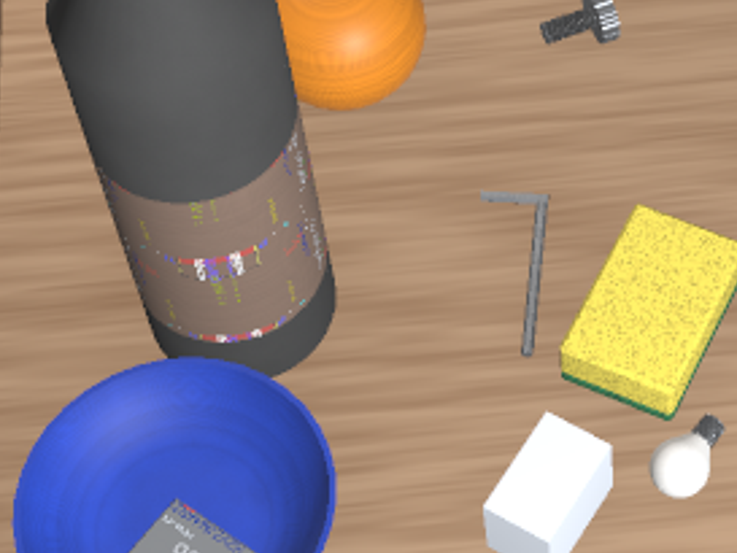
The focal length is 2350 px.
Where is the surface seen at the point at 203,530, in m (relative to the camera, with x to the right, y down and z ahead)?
(-0.058, 0.091, 0.855)

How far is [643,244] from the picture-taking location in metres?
1.073

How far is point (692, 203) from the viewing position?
3.659 feet

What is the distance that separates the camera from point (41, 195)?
115.2 centimetres

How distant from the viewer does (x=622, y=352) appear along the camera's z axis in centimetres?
104.5

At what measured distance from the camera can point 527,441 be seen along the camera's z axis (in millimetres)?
1015

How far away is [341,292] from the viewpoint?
1109 mm

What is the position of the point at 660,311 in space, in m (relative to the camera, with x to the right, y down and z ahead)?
(0.131, 0.016, 1.054)

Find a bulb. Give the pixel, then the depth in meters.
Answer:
[687,459], 1.019 meters

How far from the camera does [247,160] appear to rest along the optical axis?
945 mm

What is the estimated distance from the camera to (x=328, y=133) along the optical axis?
1156 mm
